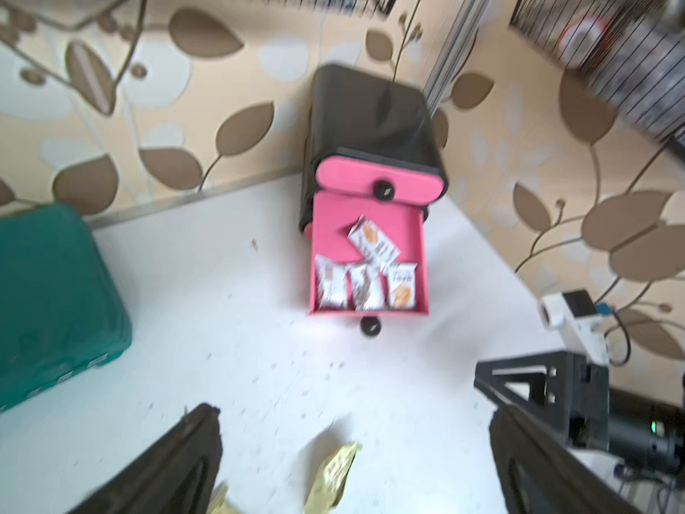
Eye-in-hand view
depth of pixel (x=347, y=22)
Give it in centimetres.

The depth is 43.8 cm.

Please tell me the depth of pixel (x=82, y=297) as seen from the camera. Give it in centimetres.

Roughly 32.0 cm.

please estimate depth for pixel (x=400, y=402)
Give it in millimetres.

About 399 mm.

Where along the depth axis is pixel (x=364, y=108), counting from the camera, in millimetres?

Roughly 411 mm.

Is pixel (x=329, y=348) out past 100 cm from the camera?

no

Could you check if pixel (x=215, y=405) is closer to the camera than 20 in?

yes

